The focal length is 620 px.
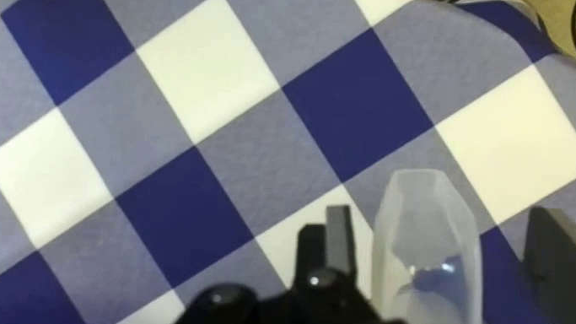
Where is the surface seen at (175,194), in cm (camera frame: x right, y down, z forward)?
(-4.6, 1.4, 25.9)

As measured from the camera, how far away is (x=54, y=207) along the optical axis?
0.271 meters

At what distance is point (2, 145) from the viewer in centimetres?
27.3

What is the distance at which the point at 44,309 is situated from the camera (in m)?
0.276

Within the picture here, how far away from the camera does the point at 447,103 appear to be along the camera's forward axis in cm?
23.4

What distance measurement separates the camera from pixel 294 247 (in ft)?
0.823

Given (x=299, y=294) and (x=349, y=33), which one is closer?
(x=299, y=294)

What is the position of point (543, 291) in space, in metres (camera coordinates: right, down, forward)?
(0.065, 0.033, 0.153)

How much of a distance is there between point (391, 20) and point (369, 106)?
3.4cm

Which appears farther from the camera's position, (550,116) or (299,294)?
(550,116)

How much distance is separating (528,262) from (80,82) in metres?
0.191

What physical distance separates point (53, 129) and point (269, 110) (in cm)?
9.4

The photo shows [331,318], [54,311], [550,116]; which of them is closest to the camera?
[331,318]

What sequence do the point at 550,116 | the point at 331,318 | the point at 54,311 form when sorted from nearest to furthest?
the point at 331,318 < the point at 550,116 < the point at 54,311

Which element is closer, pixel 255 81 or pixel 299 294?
pixel 299 294

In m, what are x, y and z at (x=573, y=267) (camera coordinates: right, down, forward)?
(0.065, 0.024, 0.136)

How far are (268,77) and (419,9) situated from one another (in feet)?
0.210

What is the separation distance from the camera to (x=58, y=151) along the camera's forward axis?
0.268 metres

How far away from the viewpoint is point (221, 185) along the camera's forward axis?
25.5cm

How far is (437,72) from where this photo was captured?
0.768 ft

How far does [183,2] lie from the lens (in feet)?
0.828

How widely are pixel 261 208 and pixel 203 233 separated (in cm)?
2.7

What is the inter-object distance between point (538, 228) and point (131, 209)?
0.553 ft
